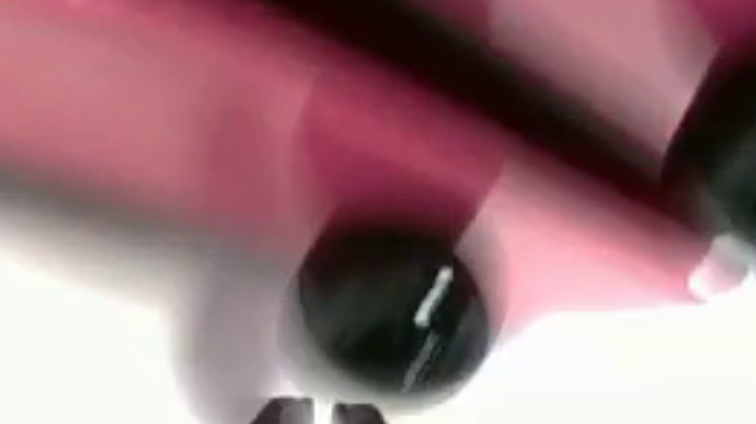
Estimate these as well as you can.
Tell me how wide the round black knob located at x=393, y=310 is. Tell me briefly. Probably around 2.7cm.
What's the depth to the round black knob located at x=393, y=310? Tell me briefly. Roughly 15.7cm.
